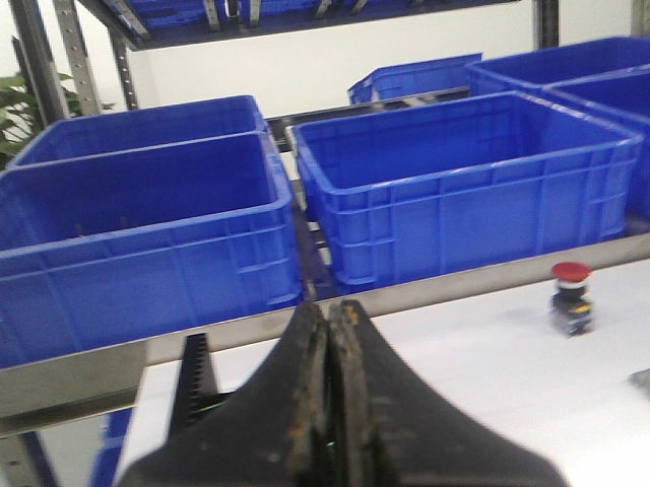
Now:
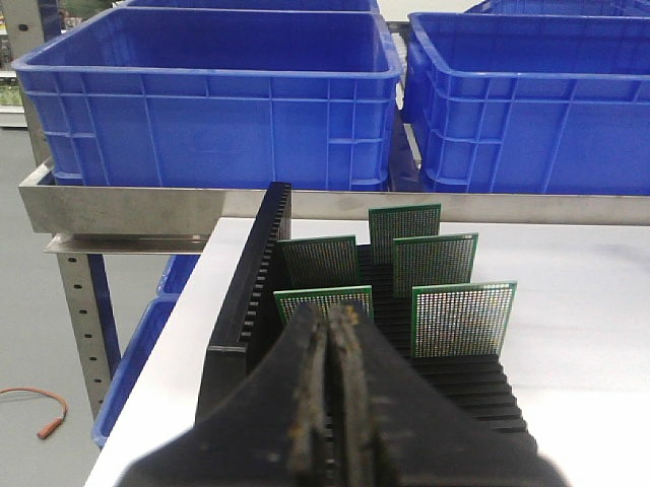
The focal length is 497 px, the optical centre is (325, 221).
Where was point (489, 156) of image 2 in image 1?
[387, 253]
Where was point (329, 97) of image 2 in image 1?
[229, 234]
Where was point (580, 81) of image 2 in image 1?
[443, 178]
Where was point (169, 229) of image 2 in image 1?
[94, 391]
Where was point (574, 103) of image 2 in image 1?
[445, 196]
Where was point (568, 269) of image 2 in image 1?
[476, 346]
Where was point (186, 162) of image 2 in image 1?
[100, 322]
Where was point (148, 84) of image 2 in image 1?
[48, 260]
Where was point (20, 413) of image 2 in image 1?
out of view
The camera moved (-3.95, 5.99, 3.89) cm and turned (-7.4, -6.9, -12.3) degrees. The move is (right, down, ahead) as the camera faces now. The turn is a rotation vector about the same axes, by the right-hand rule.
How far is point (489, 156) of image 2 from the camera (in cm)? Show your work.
Match in image 1: (387, 253)
Lens distortion: small
With the camera's turn undone = (387, 253) rotated by (7.4, 6.9, 12.3) degrees = (447, 208)
Disparity in y = 208 - 156 = 52 px
Pixels from centre = 208 - 221 = -13 px
Depth = (focal length * move down - pixels from centre * move ahead) / disparity = (497 * 5.99 - (-13) * 3.89) / 52 = (2977.03 - (-50.57)) / 52 = 3027.6 / 52 = 58.2 cm
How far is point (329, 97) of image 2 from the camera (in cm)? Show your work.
Match in image 1: (229, 234)
Lens distortion: small
With the camera's turn undone = (229, 234) rotated by (7.4, 6.9, 12.3) degrees = (295, 156)
Disparity in y = 156 - 97 = 59 px
Pixels from centre = 156 - 221 = -65 px
Depth = (focal length * move down - pixels from centre * move ahead) / disparity = (497 * 5.99 - (-65) * 3.89) / 59 = (2977.03 - (-252.85)) / 59 = 3229.88 / 59 = 54.7 cm
